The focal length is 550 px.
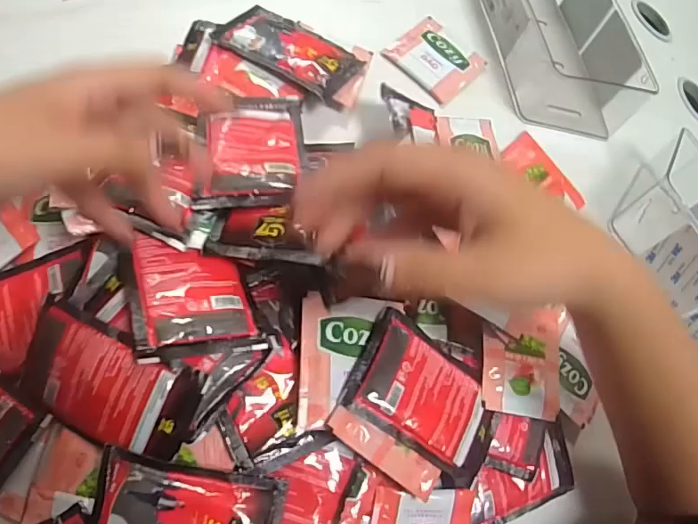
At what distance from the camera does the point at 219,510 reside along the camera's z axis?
0.841 ft

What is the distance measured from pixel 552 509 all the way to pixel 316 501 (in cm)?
16.9

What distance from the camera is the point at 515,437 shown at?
0.321 m

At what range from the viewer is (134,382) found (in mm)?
253

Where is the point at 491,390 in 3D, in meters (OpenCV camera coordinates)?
(0.090, 0.075, 0.320)

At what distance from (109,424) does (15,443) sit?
0.189ft

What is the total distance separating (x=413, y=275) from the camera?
206 mm

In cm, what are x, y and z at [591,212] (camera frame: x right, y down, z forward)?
(20.0, -3.9, 41.3)

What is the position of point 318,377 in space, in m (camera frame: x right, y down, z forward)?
(-0.015, 0.060, 0.284)

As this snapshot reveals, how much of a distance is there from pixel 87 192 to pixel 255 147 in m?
0.111

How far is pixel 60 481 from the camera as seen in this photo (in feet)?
0.814

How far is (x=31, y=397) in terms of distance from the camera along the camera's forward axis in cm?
25.8

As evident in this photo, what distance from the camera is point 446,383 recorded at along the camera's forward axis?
0.307 meters

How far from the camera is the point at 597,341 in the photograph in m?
0.252

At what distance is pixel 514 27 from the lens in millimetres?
427

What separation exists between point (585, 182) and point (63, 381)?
1.347 ft
